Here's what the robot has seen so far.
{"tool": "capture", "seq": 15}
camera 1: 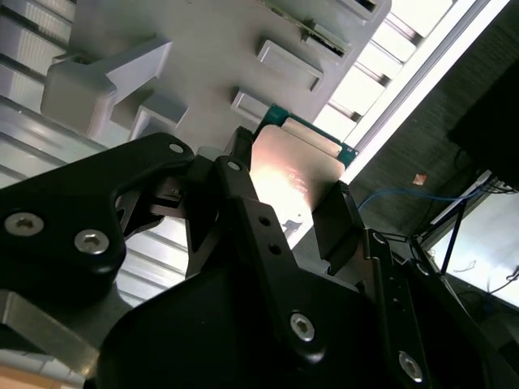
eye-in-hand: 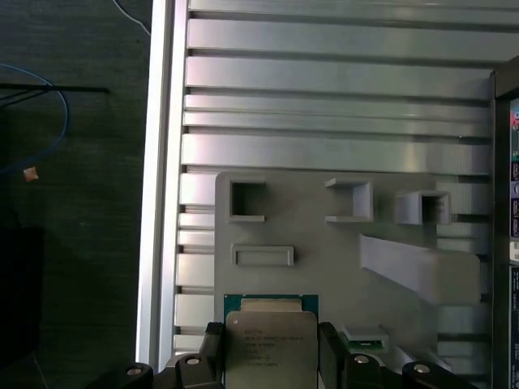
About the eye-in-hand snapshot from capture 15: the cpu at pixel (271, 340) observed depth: 142 mm
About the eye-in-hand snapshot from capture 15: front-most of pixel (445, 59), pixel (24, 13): Pixel (445, 59)
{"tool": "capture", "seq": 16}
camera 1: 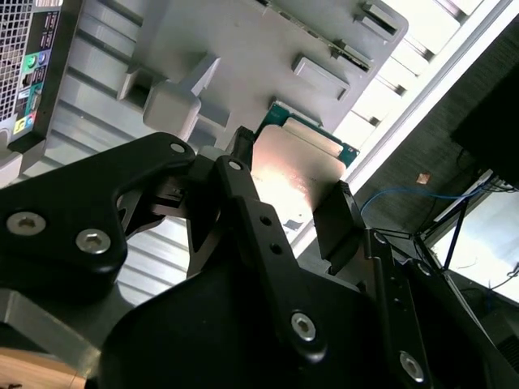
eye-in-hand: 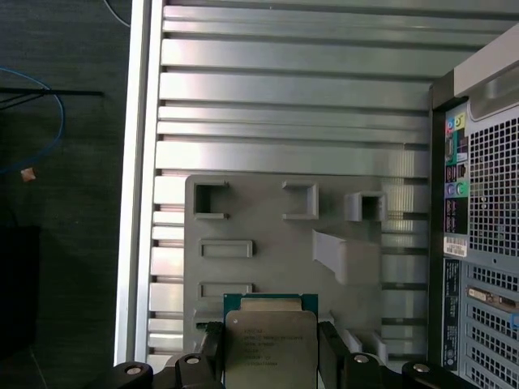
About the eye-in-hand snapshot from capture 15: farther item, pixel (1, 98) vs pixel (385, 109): Pixel (1, 98)
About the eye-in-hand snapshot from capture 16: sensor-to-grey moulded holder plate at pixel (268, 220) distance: 354 mm
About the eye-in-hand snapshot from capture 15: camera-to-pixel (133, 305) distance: 1138 mm
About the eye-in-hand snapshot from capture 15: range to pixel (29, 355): 1122 mm
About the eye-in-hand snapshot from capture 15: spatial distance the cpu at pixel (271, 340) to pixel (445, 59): 332 mm
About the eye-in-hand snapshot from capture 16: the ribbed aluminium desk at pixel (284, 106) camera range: 365 mm
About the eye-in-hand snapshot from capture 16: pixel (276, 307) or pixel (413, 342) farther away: Pixel (413, 342)
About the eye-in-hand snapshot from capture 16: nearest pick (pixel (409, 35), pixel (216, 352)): Pixel (216, 352)
